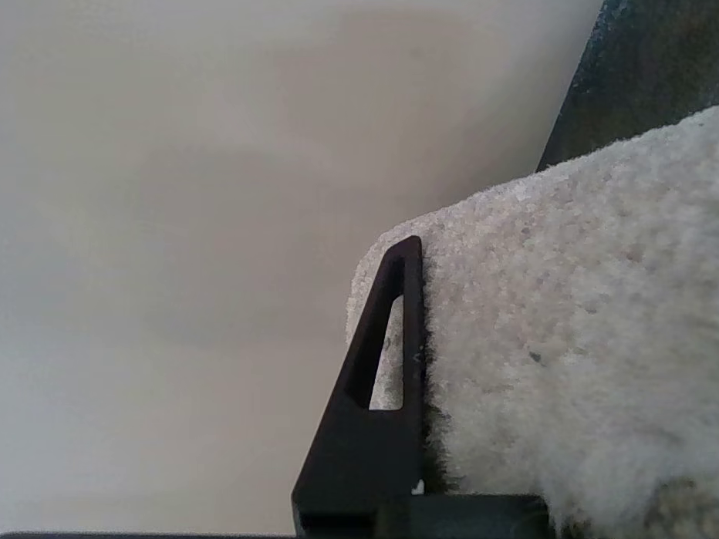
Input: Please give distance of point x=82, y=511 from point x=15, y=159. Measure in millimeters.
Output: 285 mm
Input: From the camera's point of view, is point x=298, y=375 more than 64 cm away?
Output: no
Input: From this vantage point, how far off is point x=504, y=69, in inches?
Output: 6.4 in
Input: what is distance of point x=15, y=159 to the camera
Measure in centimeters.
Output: 16.2 cm
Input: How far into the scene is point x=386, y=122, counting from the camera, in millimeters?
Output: 171 mm
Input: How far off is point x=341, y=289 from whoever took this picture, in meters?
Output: 0.234 m
